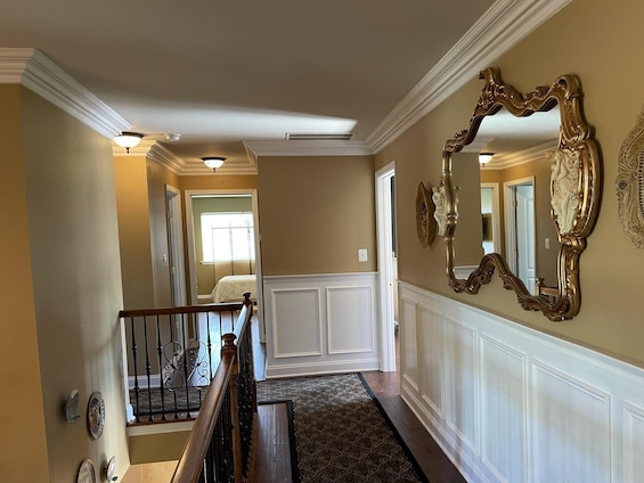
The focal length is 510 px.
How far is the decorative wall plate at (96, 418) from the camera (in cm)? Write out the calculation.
Edge pixels: (95, 391), (95, 439)
Physical size ≈ 32.6 cm
Apparent size = 439 - 391 = 48 px
Depth = focal length · physical size / apparent size = 510 · 32.6 / 48 = 346.4 cm
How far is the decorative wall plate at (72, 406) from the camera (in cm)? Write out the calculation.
Edge pixels: (71, 390), (72, 423)
Physical size ≈ 19.3 cm
Apparent size = √((72 - 71)² + (423 - 390)²) = 33 px
Depth = focal length · physical size / apparent size = 510 · 19.3 / 33 = 298.3 cm
